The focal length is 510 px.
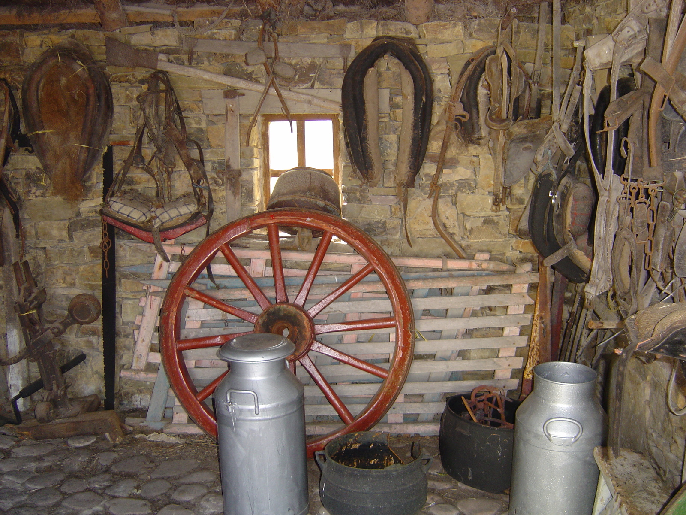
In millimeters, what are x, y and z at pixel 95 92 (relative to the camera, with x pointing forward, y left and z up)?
(3404, 1647, 1099)

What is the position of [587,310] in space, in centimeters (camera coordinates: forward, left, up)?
(295, -141, -31)

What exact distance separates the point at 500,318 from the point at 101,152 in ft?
9.62

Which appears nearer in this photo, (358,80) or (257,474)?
(257,474)

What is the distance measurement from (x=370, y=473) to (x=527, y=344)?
1.59 meters

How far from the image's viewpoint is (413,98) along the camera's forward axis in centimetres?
323

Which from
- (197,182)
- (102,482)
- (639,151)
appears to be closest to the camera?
(639,151)

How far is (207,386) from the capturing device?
9.93ft

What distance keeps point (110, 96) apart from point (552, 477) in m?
3.47

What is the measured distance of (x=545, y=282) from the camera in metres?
3.36

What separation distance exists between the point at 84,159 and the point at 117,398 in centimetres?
171

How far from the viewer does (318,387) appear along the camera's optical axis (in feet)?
10.9

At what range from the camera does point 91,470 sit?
118 inches

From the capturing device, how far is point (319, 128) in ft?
12.2

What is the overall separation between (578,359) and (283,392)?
1.79 m

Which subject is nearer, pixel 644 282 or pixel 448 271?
pixel 644 282

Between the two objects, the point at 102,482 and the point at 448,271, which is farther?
the point at 448,271

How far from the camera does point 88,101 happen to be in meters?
3.40

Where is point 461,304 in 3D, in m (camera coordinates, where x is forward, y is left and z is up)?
(3.32, -0.77, -0.30)

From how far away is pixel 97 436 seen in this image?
3.38 meters

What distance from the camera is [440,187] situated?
135 inches

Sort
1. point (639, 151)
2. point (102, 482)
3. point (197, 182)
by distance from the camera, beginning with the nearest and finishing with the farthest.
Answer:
1. point (639, 151)
2. point (102, 482)
3. point (197, 182)

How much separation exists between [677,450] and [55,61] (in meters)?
4.05
